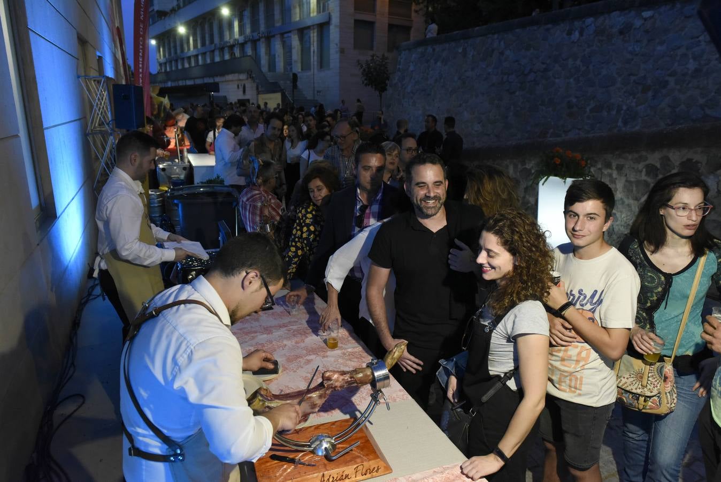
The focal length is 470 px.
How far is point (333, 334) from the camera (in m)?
2.730
